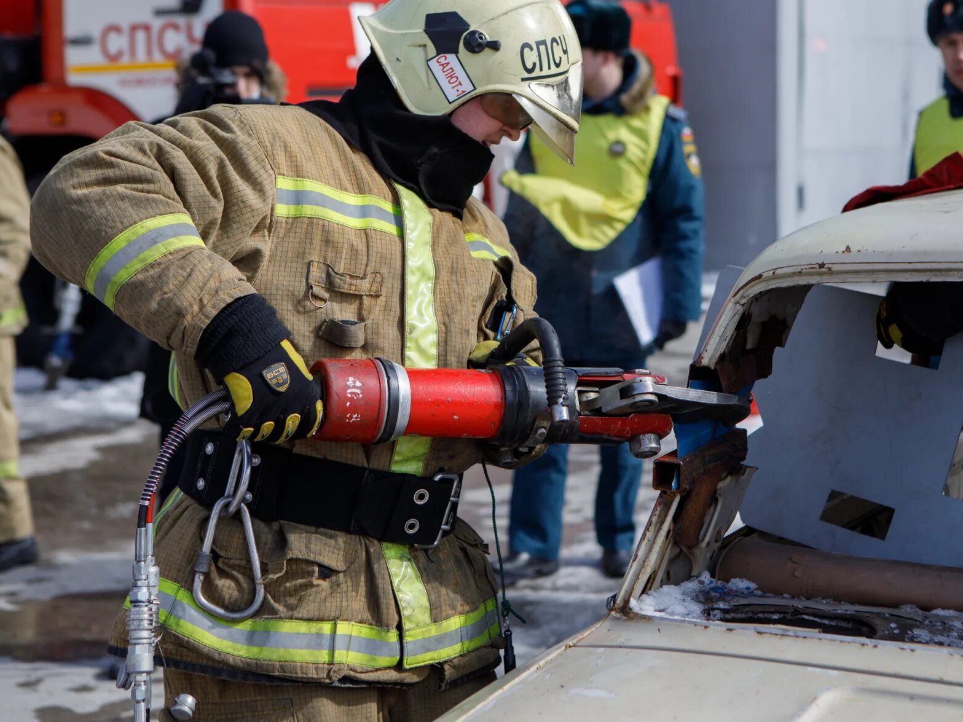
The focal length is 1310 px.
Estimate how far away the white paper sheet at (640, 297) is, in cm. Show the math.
Endpoints: (644, 261), (644, 348)
Physical size ≈ 28.7 cm
Apparent size = 348 - 261 = 87 px
Depth = focal length · physical size / apparent size = 1310 · 28.7 / 87 = 432.1 cm
